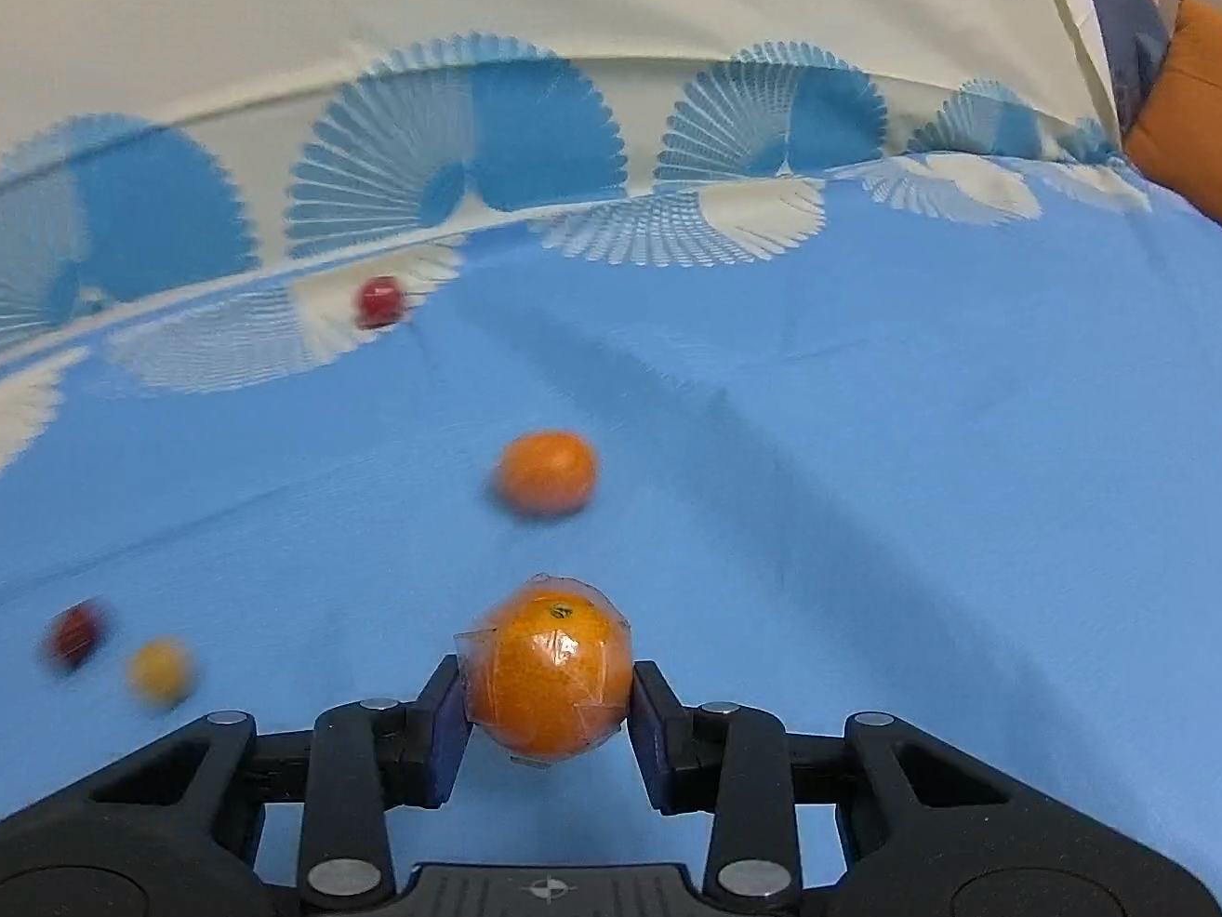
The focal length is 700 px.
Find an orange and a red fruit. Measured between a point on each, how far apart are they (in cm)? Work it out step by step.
Orange: pixel (549, 659), depth ≈ 12.7 cm
Red fruit: pixel (378, 302), depth ≈ 39.8 cm
Gap across the image ≈ 18.6 cm
Depth gap = 39.8 - 12.7 = 27.1 cm
Distance = √(gap across the image² + depth gap²) = √(18.6² + 27.1²) = 32.9 cm
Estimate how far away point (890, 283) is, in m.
0.41
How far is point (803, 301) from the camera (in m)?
0.39
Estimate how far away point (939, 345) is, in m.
0.35
